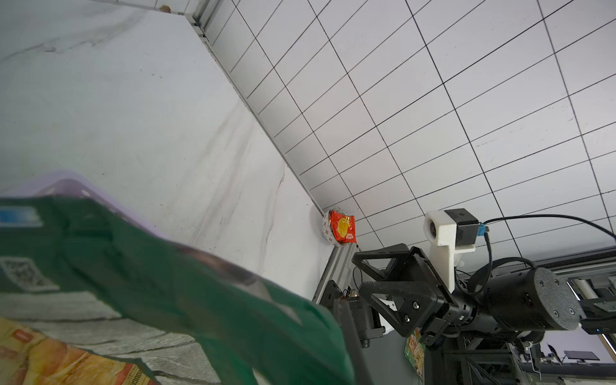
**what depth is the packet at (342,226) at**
I'd say 63 centimetres.

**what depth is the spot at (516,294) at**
I'd say 23 centimetres.

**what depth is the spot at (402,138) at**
I'd say 56 centimetres.

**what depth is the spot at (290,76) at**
I'd say 58 centimetres.

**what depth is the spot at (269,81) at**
I'd say 61 centimetres.

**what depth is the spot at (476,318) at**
I'd say 26 centimetres.

